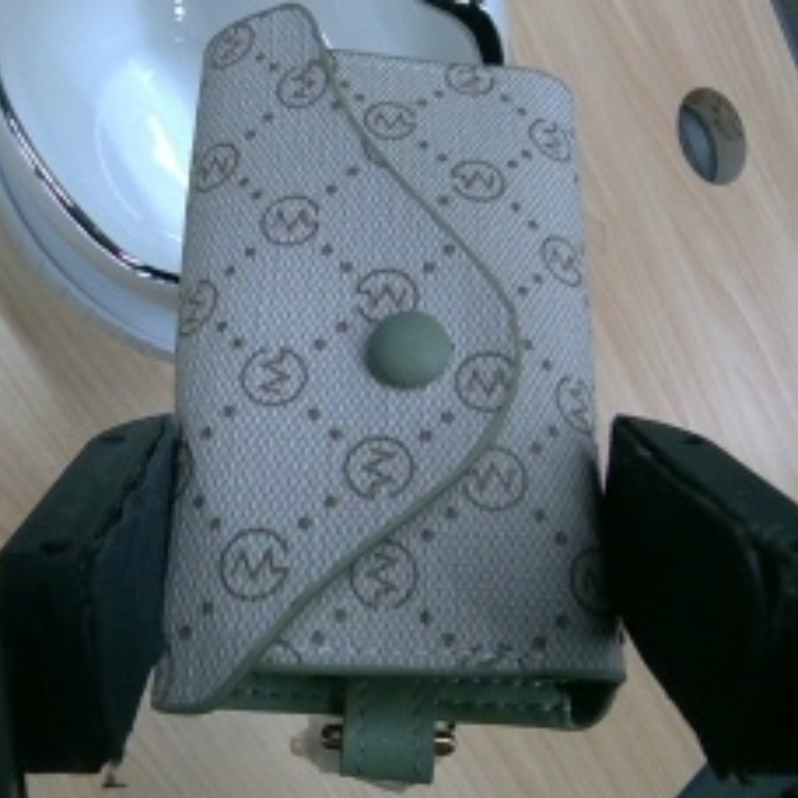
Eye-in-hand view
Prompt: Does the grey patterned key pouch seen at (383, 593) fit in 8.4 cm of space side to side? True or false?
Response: True

